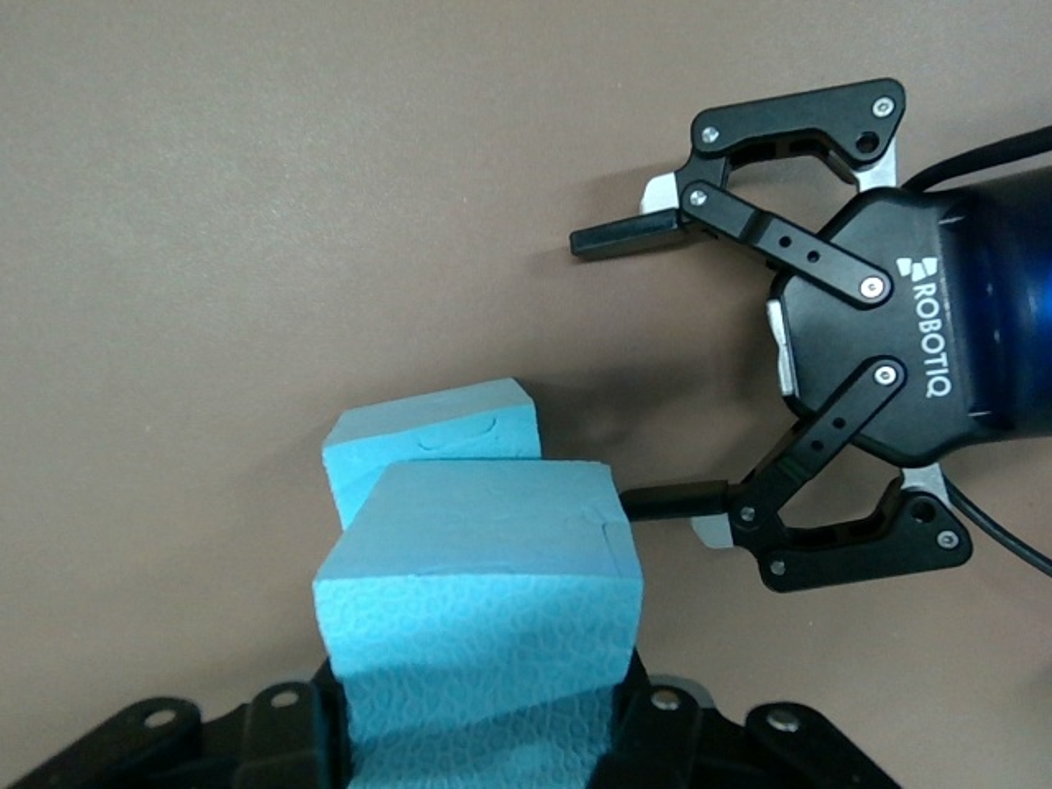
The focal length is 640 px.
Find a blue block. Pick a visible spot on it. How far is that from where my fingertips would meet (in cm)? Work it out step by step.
Where the fingertips would meet: pixel (491, 642), depth ≈ 16.4 cm
Blue block: pixel (484, 419), depth ≈ 18.1 cm
Ahead = object depth − fingertip depth = 18.1 − 16.4 = 1.7 cm
Right of the fingertips ≈ -0.3 cm
Down from the fingertips ≈ -5.7 cm
Total distance = √(ahead² + right² + down²) = √(1.7² + (-0.3)² + (-5.7)²) = 6.0 cm
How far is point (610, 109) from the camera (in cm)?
22.7
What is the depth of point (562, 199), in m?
0.230
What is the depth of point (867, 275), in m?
0.171
